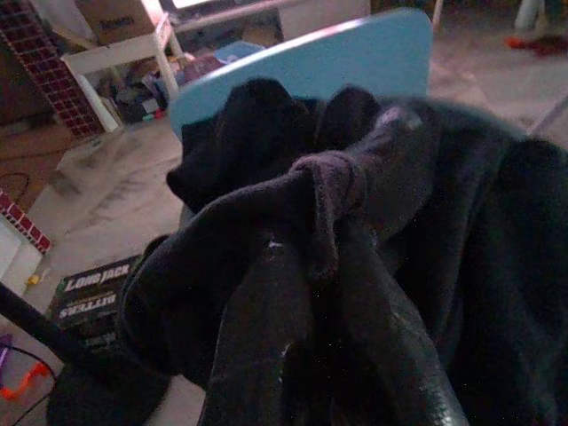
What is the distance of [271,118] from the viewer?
0.294m

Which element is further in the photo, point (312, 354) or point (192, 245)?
point (192, 245)

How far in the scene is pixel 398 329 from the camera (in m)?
0.058

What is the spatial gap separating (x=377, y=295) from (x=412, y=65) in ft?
1.686

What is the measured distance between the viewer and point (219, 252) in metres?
0.095

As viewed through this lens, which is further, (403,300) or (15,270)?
(15,270)

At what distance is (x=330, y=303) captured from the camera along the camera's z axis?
6.8cm

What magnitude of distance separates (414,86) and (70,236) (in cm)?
122.3

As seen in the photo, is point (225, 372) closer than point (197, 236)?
Yes

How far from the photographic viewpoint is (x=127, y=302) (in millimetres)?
110

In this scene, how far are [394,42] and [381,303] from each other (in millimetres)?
500

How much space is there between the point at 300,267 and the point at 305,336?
0.053 ft

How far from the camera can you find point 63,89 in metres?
1.630

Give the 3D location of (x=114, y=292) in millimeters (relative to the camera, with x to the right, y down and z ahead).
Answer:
(-411, 182, 837)

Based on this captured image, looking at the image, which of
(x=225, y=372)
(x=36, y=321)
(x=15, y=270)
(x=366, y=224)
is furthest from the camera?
(x=15, y=270)

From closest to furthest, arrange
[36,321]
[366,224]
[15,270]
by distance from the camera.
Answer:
[366,224], [36,321], [15,270]

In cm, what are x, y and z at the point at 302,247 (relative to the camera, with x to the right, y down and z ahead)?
(0.3, 0.7, 7.8)

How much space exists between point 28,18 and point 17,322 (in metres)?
1.374

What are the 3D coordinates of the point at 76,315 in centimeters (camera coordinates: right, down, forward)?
(-48.3, 22.9, 80.9)

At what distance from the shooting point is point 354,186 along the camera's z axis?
87 millimetres

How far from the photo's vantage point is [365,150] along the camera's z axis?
0.104 m

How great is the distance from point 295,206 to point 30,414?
3.511 feet

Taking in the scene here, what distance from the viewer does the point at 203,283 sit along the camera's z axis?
0.101 meters
